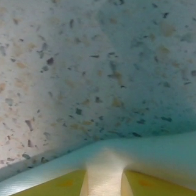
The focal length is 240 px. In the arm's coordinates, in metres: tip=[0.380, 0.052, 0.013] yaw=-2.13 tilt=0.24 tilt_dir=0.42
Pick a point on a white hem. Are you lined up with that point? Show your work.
White hem: pixel (162, 155)
Going straight down, the gripper lands at: (105, 182)
Offset right in the image ≈ 0.020 m
Offset up in the image ≈ 0.017 m
Image right, in the arm's axes = (cos(yaw), sin(yaw)) = (cos(-2.13), sin(-2.13)) = (-0.531, -0.848)
Image up, in the arm's axes = (-sin(yaw), cos(yaw)) = (0.848, -0.531)
Move = offset right · image right + offset up · image up = 0.020 · (-0.531, -0.848) + 0.017 · (0.848, -0.531) = (0.004, -0.026) m
New position = tip + move = (0.380, 0.052) + (0.004, -0.026) = (0.384, 0.026) m
Length of the move = √(0.004² + (-0.026)²) = 0.026 m
Lined up (within 0.02 m)? 0.026 ≥ 0.02, so no
